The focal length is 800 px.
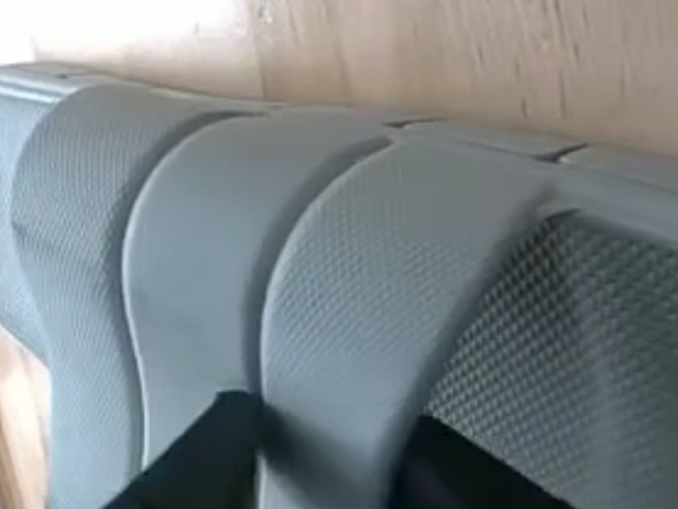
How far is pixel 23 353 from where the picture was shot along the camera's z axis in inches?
11.31

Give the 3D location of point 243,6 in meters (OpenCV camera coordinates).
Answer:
(-0.020, -0.051, 0.165)

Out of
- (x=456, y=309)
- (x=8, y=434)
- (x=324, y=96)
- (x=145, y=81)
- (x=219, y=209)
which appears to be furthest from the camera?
(x=8, y=434)

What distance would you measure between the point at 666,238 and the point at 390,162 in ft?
0.110

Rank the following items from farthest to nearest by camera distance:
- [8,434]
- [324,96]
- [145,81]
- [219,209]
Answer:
[8,434] → [145,81] → [324,96] → [219,209]

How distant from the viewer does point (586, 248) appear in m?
0.096

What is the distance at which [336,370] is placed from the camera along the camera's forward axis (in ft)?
0.308

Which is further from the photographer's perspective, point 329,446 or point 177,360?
point 177,360

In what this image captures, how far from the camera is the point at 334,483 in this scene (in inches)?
3.74

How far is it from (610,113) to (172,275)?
0.069 m

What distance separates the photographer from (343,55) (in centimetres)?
15.2

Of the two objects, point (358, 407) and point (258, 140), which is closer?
point (358, 407)

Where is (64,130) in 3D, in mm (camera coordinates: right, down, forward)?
(-52, -24, 148)

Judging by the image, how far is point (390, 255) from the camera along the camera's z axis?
0.095 m

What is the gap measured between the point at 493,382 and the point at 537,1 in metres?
0.059

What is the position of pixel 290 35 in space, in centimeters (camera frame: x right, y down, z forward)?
(-1.0, -4.3, 15.9)

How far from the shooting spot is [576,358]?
100 mm

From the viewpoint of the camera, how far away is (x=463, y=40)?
134 millimetres

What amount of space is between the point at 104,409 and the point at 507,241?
79 millimetres

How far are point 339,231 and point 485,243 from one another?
18 millimetres

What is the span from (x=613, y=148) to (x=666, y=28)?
0.017m

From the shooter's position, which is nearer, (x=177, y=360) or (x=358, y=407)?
(x=358, y=407)

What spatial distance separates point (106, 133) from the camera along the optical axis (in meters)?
0.141
